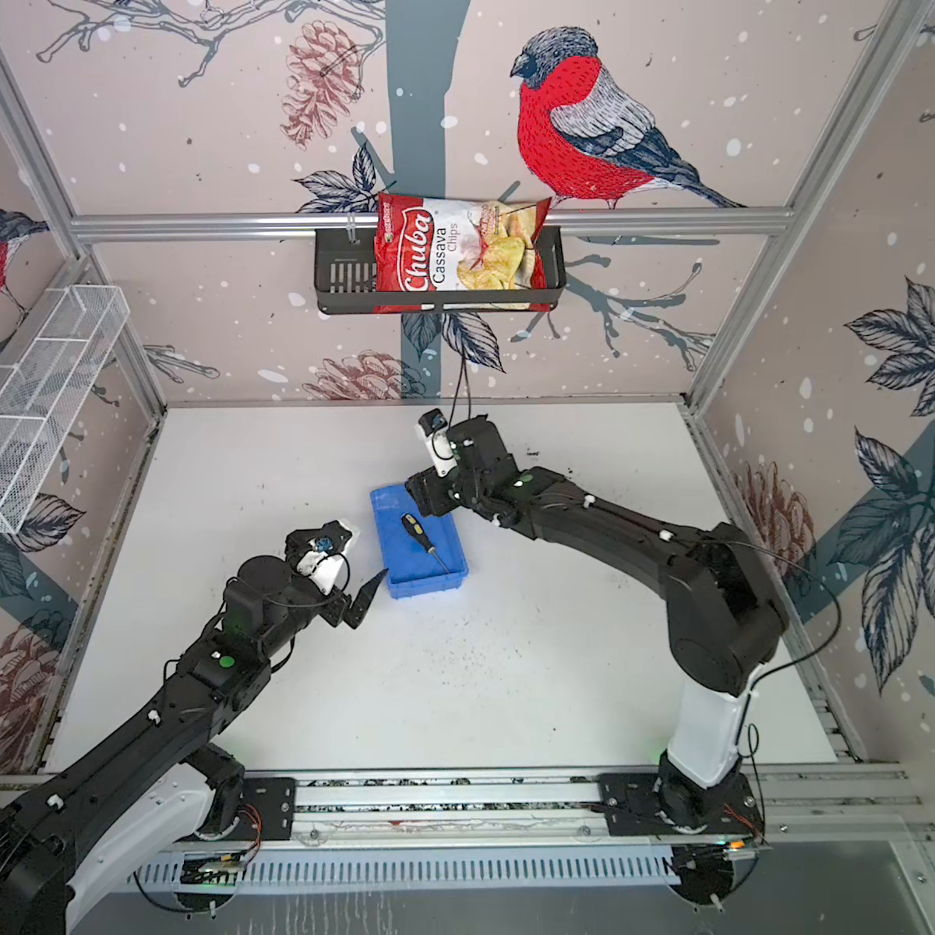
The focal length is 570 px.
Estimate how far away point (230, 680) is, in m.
0.582
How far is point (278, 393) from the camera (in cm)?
126.3
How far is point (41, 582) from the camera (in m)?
0.894
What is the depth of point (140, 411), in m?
1.243
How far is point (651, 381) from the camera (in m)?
1.232
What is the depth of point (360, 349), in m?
1.184
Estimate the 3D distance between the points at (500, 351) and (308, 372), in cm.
41.4
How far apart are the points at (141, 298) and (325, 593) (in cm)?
71.6
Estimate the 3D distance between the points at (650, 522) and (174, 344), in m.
0.974
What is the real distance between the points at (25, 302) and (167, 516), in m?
0.423
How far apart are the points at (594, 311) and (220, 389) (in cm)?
80.2
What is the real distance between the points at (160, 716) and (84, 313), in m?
0.703
